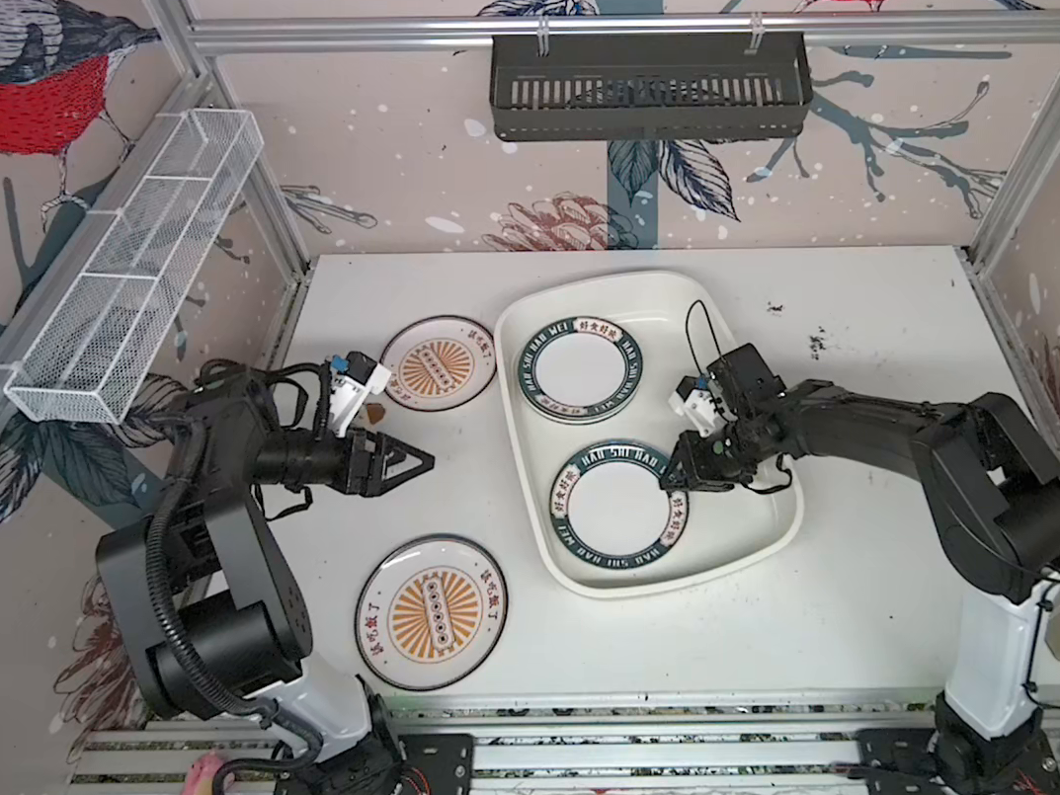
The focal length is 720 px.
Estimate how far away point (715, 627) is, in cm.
85.1
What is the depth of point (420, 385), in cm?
106.2
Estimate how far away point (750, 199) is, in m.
1.203
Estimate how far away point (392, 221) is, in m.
1.230
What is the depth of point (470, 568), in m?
0.887
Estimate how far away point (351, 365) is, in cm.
78.4
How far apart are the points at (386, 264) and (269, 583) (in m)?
0.830
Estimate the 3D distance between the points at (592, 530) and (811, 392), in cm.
34.5
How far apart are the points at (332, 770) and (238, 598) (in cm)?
29.6
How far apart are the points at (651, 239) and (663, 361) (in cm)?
27.2
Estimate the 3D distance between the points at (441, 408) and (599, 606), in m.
0.347
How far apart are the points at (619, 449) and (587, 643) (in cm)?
24.9
